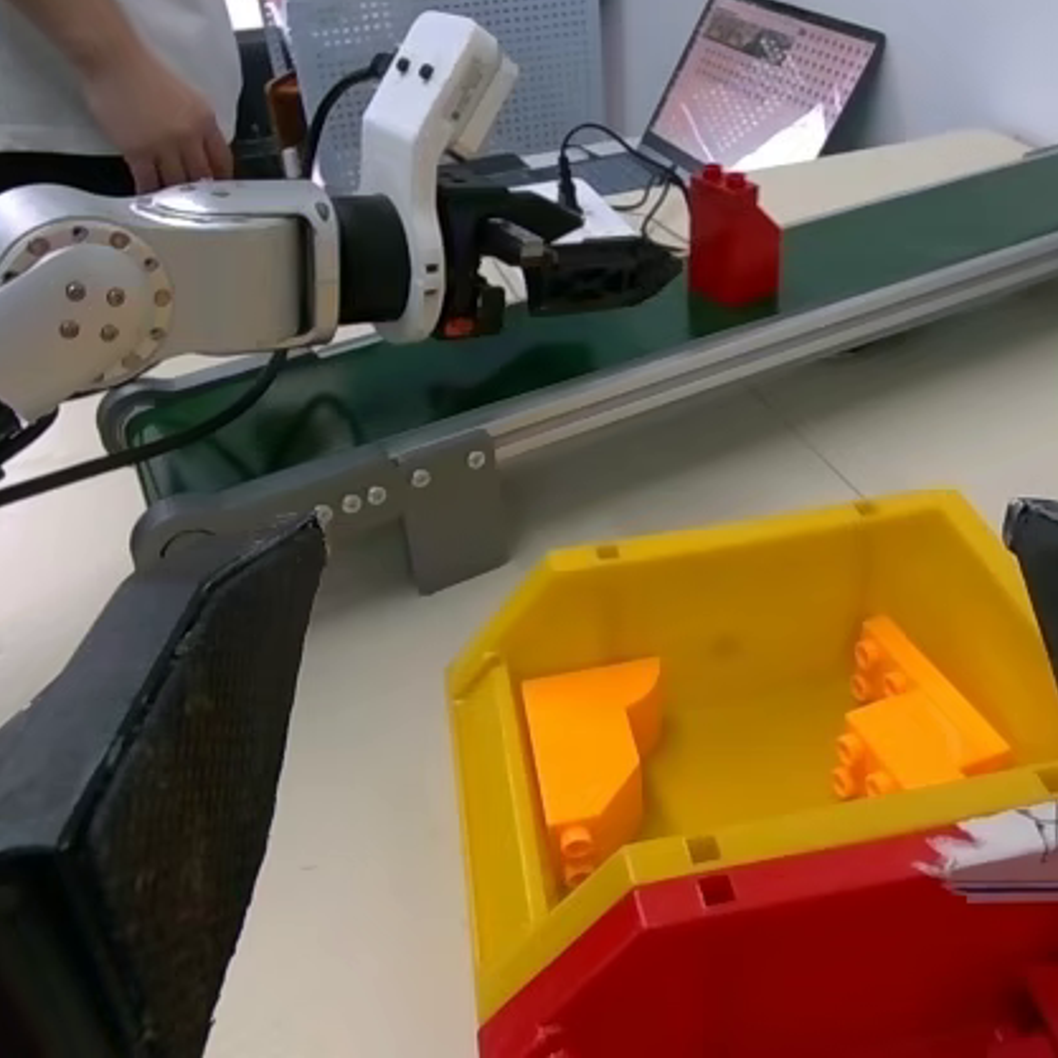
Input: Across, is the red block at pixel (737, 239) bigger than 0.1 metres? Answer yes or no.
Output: No
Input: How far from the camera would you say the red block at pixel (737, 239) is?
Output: Close to 45.6 centimetres.
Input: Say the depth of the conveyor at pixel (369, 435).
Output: Estimated at 39.6 centimetres.
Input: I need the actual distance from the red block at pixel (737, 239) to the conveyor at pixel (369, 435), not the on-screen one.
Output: Just about 19.1 centimetres.
